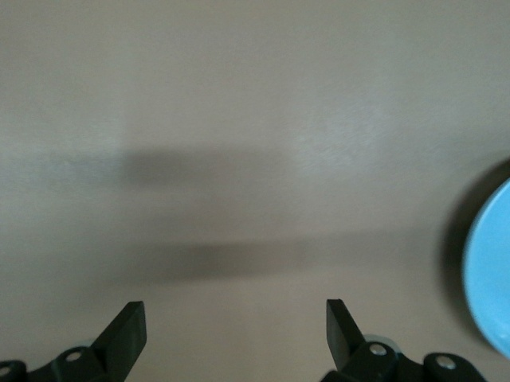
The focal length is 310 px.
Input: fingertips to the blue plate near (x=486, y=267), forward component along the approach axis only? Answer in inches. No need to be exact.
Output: Approx. 4 inches.
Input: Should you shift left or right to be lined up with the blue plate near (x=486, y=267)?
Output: Right.
